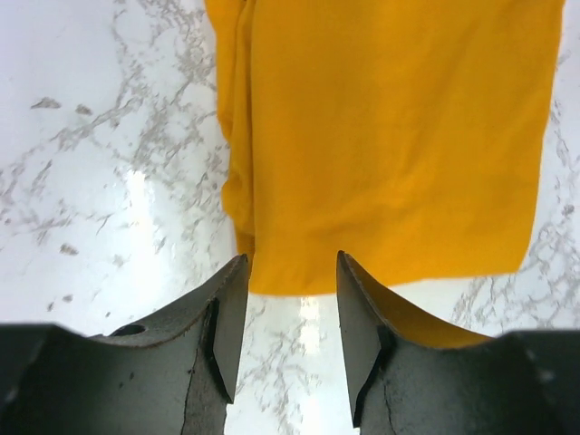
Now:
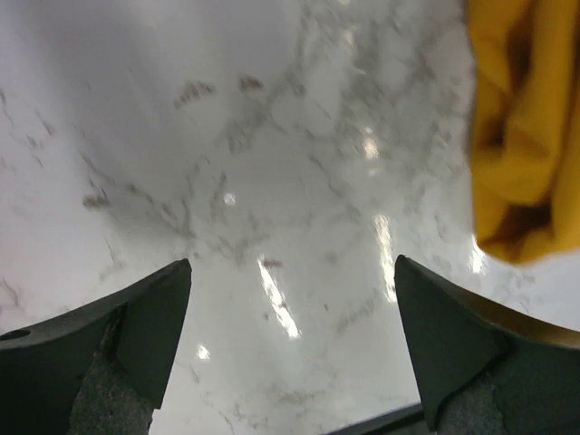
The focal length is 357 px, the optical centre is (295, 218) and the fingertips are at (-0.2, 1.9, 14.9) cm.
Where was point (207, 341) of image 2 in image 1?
out of view
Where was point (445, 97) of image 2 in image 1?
[211, 157]
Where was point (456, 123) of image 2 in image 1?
[220, 178]
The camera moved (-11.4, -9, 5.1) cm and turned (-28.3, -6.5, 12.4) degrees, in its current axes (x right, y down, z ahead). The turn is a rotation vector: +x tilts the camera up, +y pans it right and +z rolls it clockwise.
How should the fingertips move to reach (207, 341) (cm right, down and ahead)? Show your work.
Match in image 1: out of view, so can't triangulate
Depth by eye ≈ 21.0 cm
Right of the camera = (x − centre x) × depth ÷ focal length = (207 − 295) × 21.0 ÷ 357 = -5.2 cm
Down from the camera = (y − centre y) × depth ÷ focal length = (341 − 218) × 21.0 ÷ 357 = 7.2 cm
Offset = (right, down, depth) − fingertips = (-5.2, 7.2, 21.0) − (-0.2, 1.9, 14.9) = (-5.0, 5.3, 6.1) cm
If I closed now, would that point be between the fingertips? no
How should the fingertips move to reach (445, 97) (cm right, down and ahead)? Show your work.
Match in image 1: (211, 157)
Lens distortion: small
With the camera's turn undone = (211, 157) rotated by (28.3, 6.5, -12.4) degrees = (204, -33)
Parallax in x = 204 − 445 = -241 px
Pixels from centre = 204 − 295 = -91 px
Depth = (focal length × move right − pixels from centre × move ahead) ÷ parallax = (357 × (-11.4) − (-91) × 5.1) ÷ (-241) = (-4069.8 − (-464.1)) ÷ (-241) = -3605.7 ÷ (-241) = 15.0 cm
Right of the camera ≈ 6.4 cm
Down from the camera ≈ -5.2 cm
Offset = (right, down, depth) − fingertips = (6.4, -5.2, 15.0) − (-0.2, 1.9, 14.9) = (6.6, -7.1, 0.1) cm
If I closed now, would that point be between the fingertips? no
